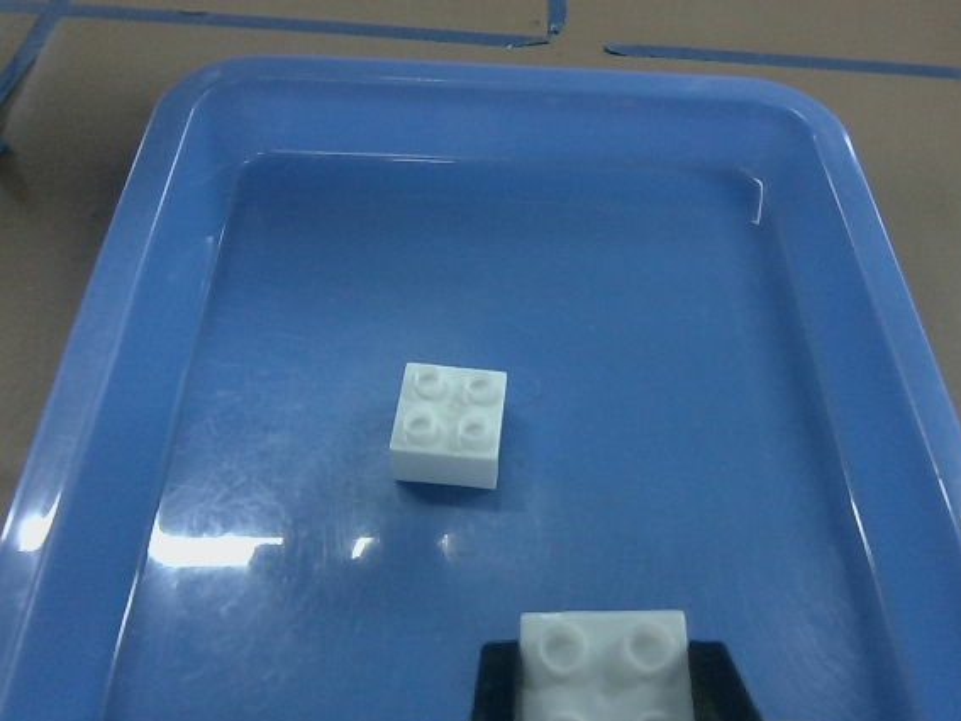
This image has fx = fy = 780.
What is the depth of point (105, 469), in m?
0.22
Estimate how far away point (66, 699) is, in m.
0.20
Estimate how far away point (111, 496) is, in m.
0.22
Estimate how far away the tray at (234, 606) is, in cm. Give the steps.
Real size ≈ 26.3 cm
Edges: (37, 435), (959, 433)
Size in pixels = √((959 - 37)² + (435 - 433)²) = 922 px
Distance = focal length · real size / size in pixels = 780 · 26.3 / 922 = 22.2 cm
